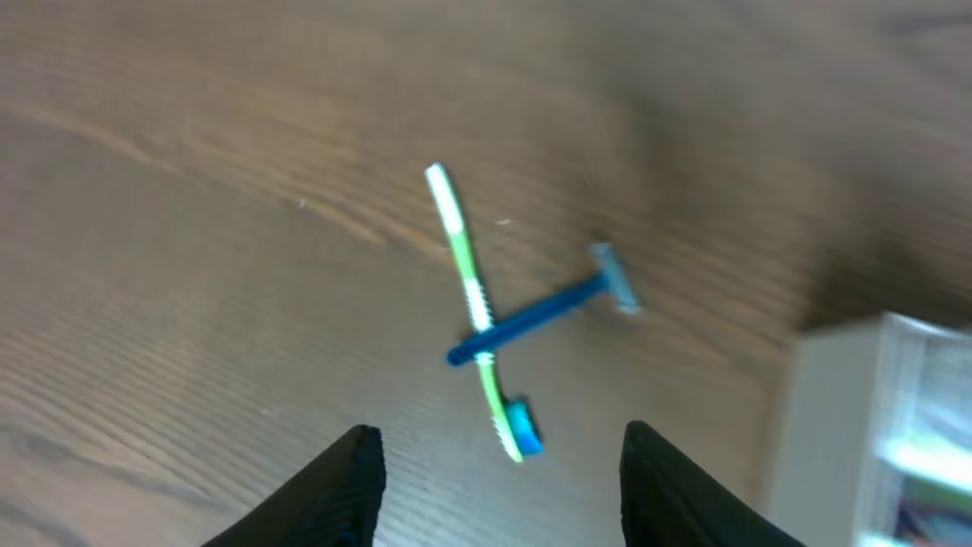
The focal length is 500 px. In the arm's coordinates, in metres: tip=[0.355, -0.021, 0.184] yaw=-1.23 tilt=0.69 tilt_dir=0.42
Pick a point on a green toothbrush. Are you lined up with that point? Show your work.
Green toothbrush: pixel (511, 415)
Spot straight below the gripper: (506, 411)
Gap right in the image: about 0.002 m
Gap up in the image: about -0.002 m
Image right, in the arm's axes = (cos(yaw), sin(yaw)) = (cos(-1.23), sin(-1.23)) = (0.334, -0.942)
Image up, in the arm's axes = (-sin(yaw), cos(yaw)) = (0.942, 0.334)
Move = gap right * image right + gap up * image up = 0.002 * (0.334, -0.942) + (-0.002) * (0.942, 0.334) = (-0.001, -0.003) m
New position = tip + move = (0.355, -0.021) + (-0.001, -0.003) = (0.354, -0.024) m
Length of the move = sqrt((-0.001)^2 + (-0.003)^2) = 0.003 m
Lined up (within 0.02 m)? 0.003 < 0.02, so yes
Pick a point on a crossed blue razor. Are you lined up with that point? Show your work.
Crossed blue razor: pixel (609, 281)
Spot straight below the gripper: (506, 411)
Gap right in the image: about 0.062 m
Gap up in the image: about 0.078 m
Image right, in the arm's axes = (cos(yaw), sin(yaw)) = (cos(-1.23), sin(-1.23)) = (0.334, -0.942)
Image up, in the arm's axes = (-sin(yaw), cos(yaw)) = (0.942, 0.334)
Move = gap right * image right + gap up * image up = 0.062 * (0.334, -0.942) + 0.078 * (0.942, 0.334) = (0.094, -0.032) m
New position = tip + move = (0.355, -0.021) + (0.094, -0.032) = (0.449, -0.053) m
Length of the move = sqrt(0.094^2 + (-0.032)^2) = 0.099 m
Lined up (within 0.02 m)? 0.099 >= 0.02, so no
